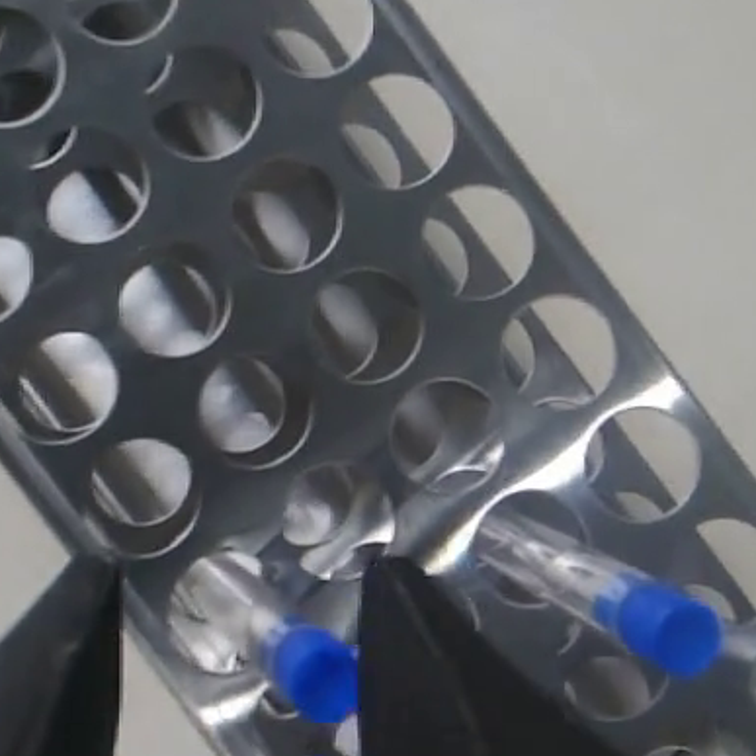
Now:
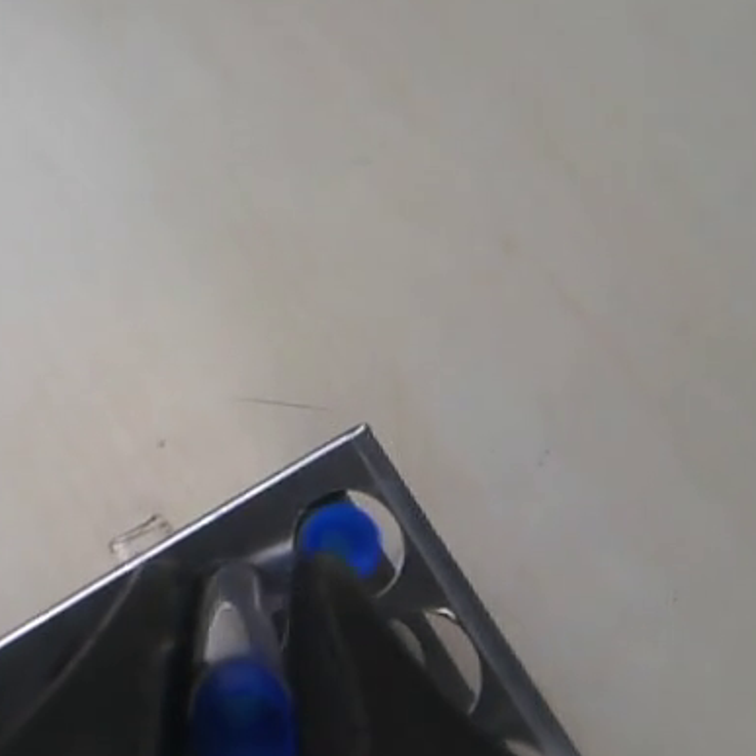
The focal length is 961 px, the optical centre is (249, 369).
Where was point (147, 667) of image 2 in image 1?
on the gripper
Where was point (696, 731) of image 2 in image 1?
[521, 98]
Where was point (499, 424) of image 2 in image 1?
out of view
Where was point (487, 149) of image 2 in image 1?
out of view
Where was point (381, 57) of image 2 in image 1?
out of view
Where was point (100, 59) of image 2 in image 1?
out of view
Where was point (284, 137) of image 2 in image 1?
out of view
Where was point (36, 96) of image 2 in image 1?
out of view
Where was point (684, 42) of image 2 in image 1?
out of view
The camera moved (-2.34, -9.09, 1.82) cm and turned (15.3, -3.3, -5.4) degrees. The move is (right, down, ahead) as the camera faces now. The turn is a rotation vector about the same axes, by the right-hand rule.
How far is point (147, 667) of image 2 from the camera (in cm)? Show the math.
Match in image 1: it moves with the camera, so can't triangulate
Depth by eye ~ 8.9 cm
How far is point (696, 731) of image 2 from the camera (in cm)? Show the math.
Match in image 1: (521, 98)
Lens distortion: small
Corrected for the turn = (521, 98) rotated by (-15.3, 3.3, 5.4) degrees = (584, 387)
Shift in y = 387 - 731 = -344 px
Pixels from centre = 387 - 369 = 18 px
Depth = (focal length * move down - pixels from centre * move ahead) / shift = (961 * (-9.09) - 18 * 1.82) / (-344) = (-8735.49 - 32.76) / (-344) = -8768.25 / (-344) = 25.5 cm
